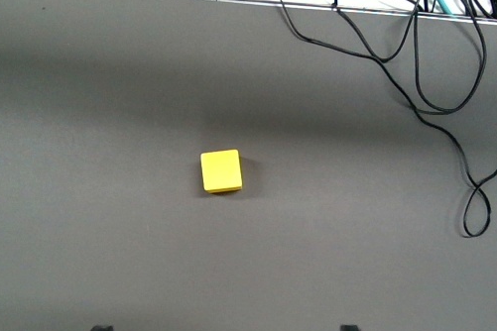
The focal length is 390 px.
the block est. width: 5 cm
